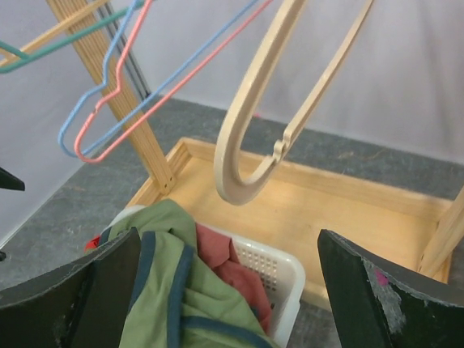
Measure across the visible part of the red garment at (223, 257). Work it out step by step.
Real size ≈ 16.5 cm
Edges: (195, 225), (270, 311)
Size in pixels = √((270 - 195)² + (311 - 225)²) = 114 px
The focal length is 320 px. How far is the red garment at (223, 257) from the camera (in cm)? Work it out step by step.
Depth = focal length · real size / size in pixels = 320 · 16.5 / 114 = 46.3 cm
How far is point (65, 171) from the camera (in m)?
0.86
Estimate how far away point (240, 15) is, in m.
0.59
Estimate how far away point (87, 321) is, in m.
0.10
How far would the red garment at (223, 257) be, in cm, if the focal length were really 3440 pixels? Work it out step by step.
Depth = focal length · real size / size in pixels = 3440 · 16.5 / 114 = 497.9 cm
